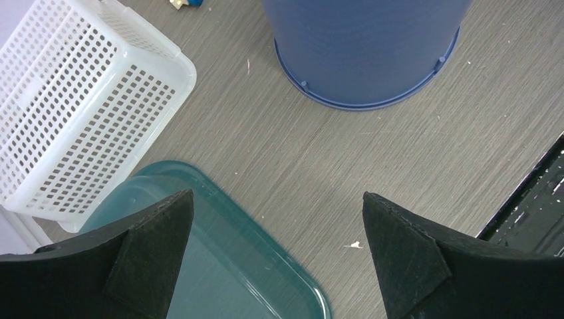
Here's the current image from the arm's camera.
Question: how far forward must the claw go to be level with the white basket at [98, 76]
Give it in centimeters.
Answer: 23.6

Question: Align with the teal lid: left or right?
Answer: left

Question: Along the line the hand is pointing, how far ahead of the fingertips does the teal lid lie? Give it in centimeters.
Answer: 2.0

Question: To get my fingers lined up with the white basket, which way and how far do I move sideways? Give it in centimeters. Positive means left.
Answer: 23.2

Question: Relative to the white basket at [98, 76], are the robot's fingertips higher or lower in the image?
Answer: lower

